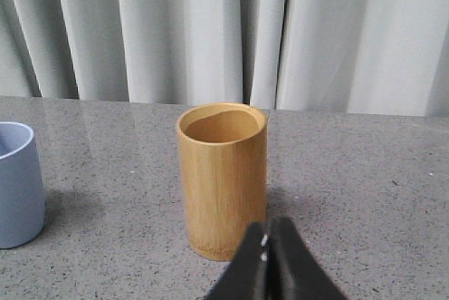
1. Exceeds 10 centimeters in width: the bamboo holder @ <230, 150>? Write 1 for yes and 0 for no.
0
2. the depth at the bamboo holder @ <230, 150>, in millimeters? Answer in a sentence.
The bamboo holder @ <230, 150> is at a depth of 361 millimeters.
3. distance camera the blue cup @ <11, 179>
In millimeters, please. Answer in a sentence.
Looking through the camera, the blue cup @ <11, 179> is about 396 millimeters away.
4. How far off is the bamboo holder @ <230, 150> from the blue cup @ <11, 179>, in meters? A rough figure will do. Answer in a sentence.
The estimated distance from the bamboo holder @ <230, 150> to the blue cup @ <11, 179> is 0.20 meters.
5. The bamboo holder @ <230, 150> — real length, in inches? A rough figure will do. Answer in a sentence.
From one end to the other, the bamboo holder @ <230, 150> is roughly 6 inches.
